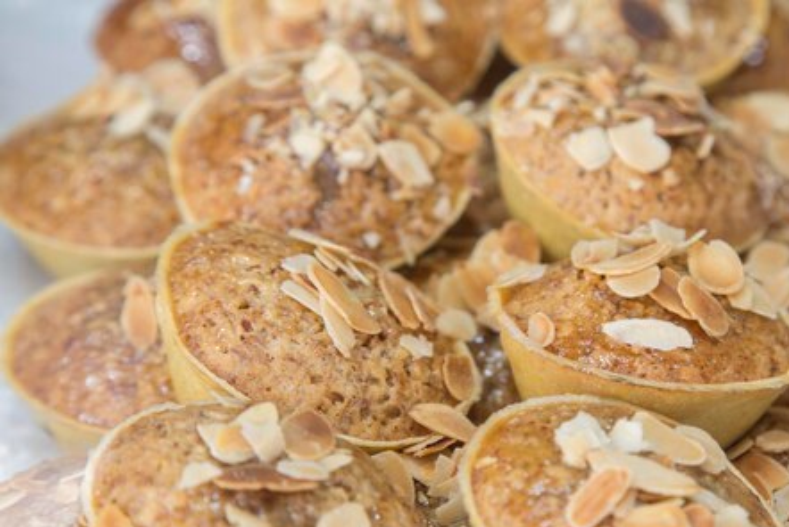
To grasp the almond flake topping @ column 140, row 315, the gripper must open about 0.8 cm.
Along its longest axis, the almond flake topping @ column 140, row 315 measures 1.7 cm.
The almond flake topping @ column 140, row 315 has a depth from the camera of 43.2 cm.
